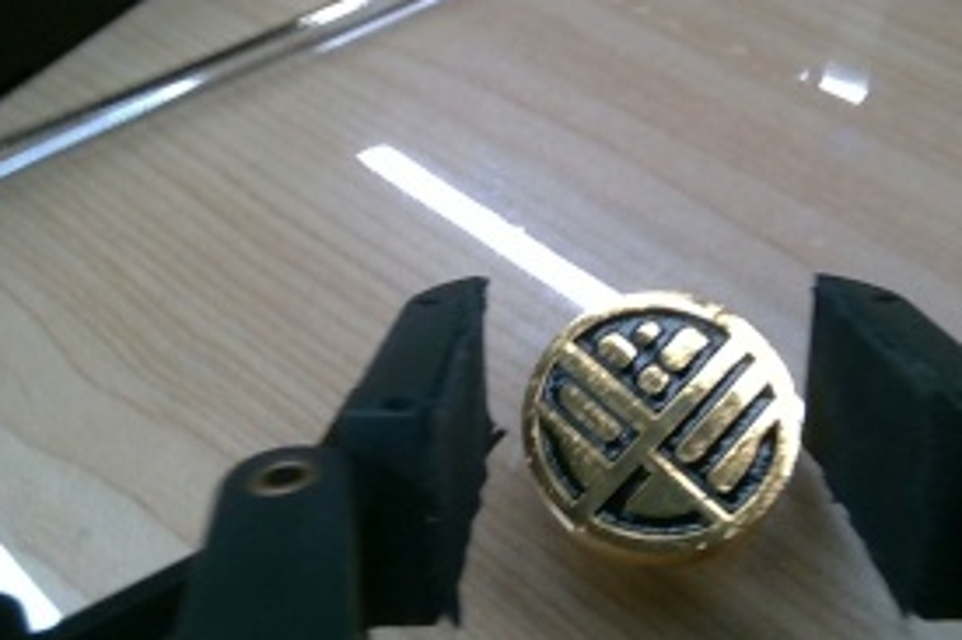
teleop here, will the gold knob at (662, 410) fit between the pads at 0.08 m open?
yes
